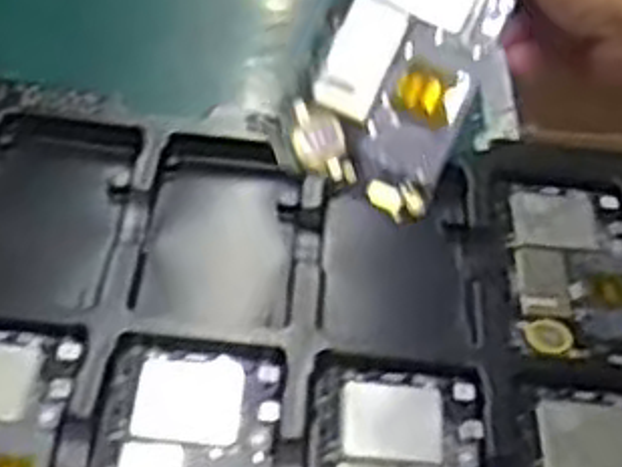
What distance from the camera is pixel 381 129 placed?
1.545ft

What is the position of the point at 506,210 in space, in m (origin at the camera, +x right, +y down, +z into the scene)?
(0.100, -0.012, 0.627)

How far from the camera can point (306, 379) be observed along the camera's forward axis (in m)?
0.522

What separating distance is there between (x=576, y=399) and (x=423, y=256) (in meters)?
0.119

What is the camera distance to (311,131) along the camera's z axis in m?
0.475

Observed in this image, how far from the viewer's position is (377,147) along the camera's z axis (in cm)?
47.1

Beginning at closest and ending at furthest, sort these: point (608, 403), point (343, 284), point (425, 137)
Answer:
1. point (425, 137)
2. point (608, 403)
3. point (343, 284)

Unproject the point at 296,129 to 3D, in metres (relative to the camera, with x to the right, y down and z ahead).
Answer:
(-0.005, -0.040, 0.476)

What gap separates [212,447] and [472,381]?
11.7 cm

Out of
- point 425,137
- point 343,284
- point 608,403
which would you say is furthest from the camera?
point 343,284

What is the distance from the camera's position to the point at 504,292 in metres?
0.572

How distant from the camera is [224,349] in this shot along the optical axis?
1.733ft

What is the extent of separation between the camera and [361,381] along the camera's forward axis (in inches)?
20.80

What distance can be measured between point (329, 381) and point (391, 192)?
0.099 meters

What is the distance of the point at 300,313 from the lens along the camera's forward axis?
54.9 cm

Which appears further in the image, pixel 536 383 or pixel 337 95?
pixel 536 383

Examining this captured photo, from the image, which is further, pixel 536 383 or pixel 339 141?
pixel 536 383

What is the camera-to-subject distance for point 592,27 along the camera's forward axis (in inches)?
15.90

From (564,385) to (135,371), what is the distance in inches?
7.24

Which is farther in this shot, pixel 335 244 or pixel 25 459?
pixel 335 244

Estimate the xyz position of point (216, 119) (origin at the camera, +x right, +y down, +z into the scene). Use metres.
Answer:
(-0.050, -0.060, 0.649)

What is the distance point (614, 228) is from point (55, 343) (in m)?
0.284

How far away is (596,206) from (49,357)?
0.953 feet
